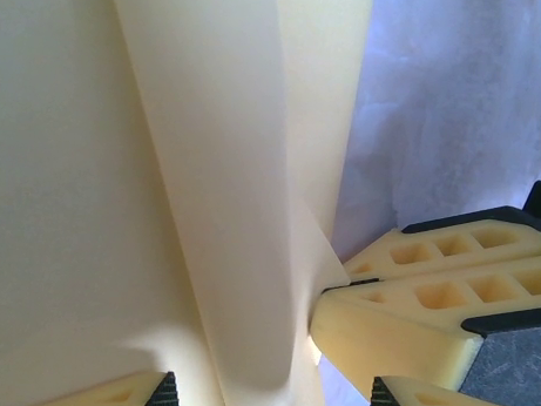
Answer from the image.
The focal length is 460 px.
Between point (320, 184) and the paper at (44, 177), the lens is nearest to the paper at (44, 177).
